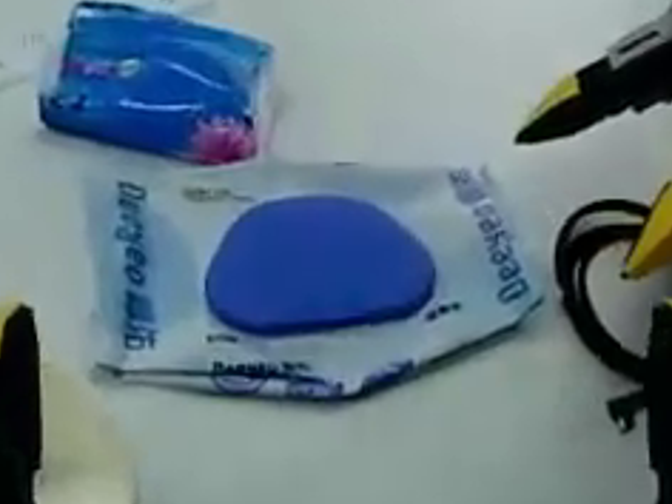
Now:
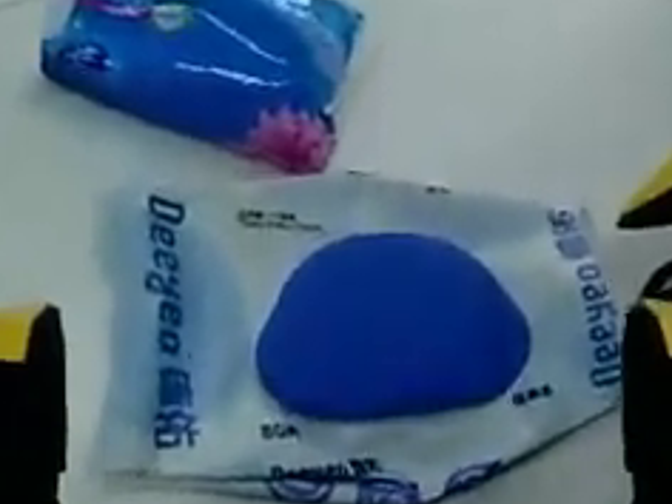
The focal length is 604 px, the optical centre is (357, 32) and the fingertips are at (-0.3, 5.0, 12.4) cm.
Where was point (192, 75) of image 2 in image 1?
[148, 111]
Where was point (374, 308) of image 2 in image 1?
[295, 249]
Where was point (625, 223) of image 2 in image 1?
[518, 141]
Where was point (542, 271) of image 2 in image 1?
[445, 216]
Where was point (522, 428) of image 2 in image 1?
[434, 337]
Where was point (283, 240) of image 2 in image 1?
[221, 207]
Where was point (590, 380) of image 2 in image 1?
[498, 298]
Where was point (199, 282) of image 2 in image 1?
[156, 238]
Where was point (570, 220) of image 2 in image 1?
[468, 176]
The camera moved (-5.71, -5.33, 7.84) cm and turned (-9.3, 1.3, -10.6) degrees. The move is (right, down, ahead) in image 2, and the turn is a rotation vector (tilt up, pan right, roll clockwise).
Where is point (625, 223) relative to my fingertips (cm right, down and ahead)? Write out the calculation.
Same point in image 1: (518, 141)
Lens distortion: too large to triangulate
Depth ~ 25.8 cm
Right of the camera ~ 12.8 cm
Down from the camera ~ 9.1 cm
Offset = (right, down, depth) - fingertips = (12.8, 9.1, 25.8) - (-0.3, 5.0, 12.4) = (13.1, 4.1, 13.4) cm
Between the fingers? no
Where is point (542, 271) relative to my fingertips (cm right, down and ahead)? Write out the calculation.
Same point in image 1: (445, 216)
Lens distortion: too large to triangulate
Depth ~ 24.5 cm
Right of the camera ~ 8.2 cm
Down from the camera ~ 10.6 cm
Offset = (right, down, depth) - fingertips = (8.2, 10.6, 24.5) - (-0.3, 5.0, 12.4) = (8.5, 5.6, 12.1) cm
Between the fingers? no
